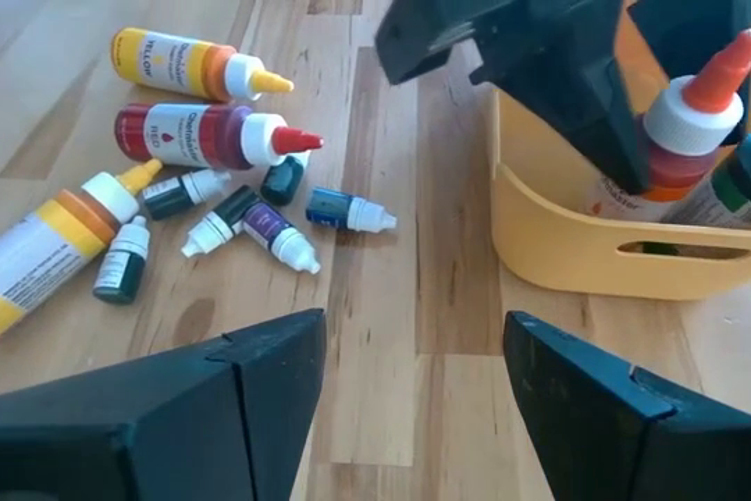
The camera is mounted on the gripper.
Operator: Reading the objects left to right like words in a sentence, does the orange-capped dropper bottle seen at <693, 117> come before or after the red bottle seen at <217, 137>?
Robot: after
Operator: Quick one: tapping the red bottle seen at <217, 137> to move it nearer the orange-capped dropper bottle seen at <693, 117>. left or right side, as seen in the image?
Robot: left
